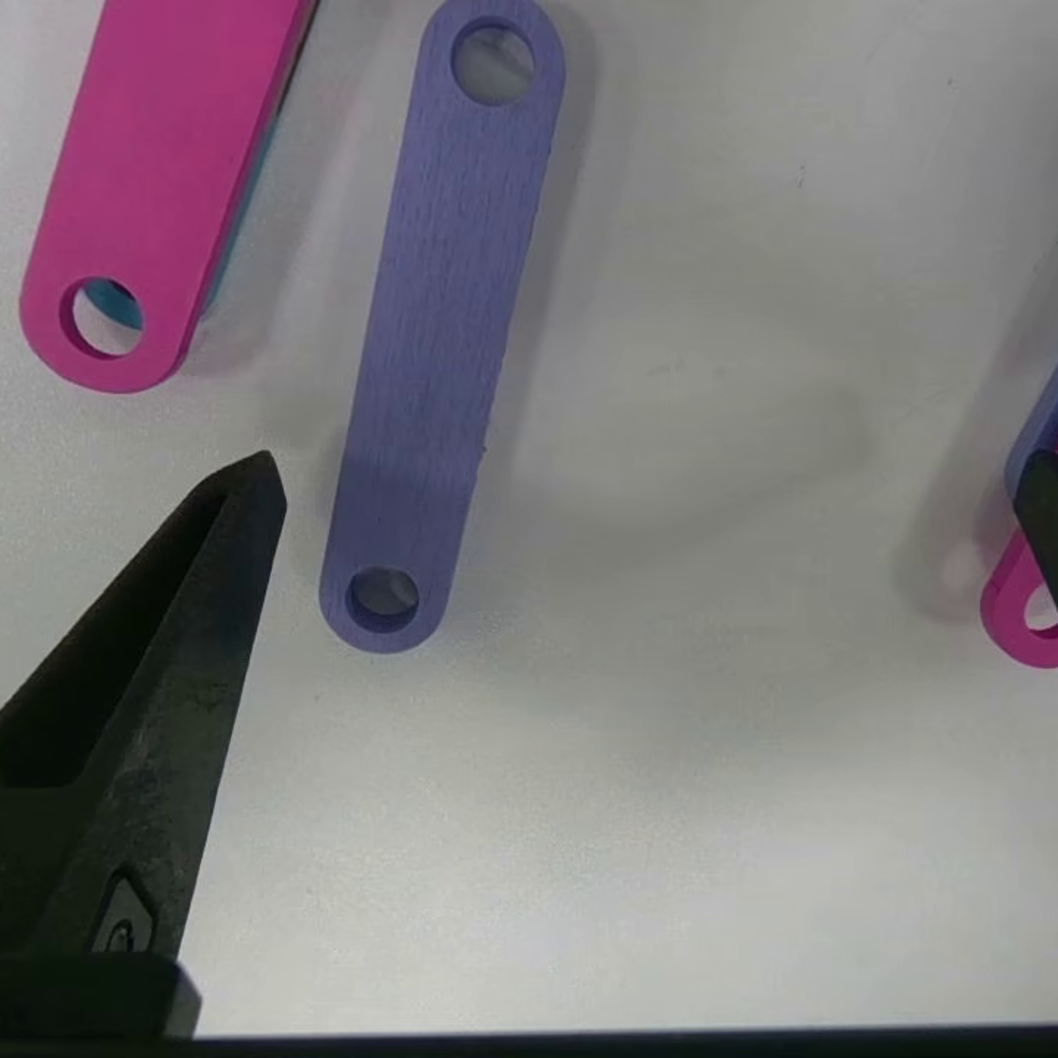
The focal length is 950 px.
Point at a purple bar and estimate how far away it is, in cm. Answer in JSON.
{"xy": [444, 325], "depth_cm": 12.3}
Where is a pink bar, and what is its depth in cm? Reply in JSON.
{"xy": [163, 178], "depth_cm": 11.2}
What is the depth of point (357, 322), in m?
0.129
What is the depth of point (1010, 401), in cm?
14.1
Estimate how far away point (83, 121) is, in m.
0.110
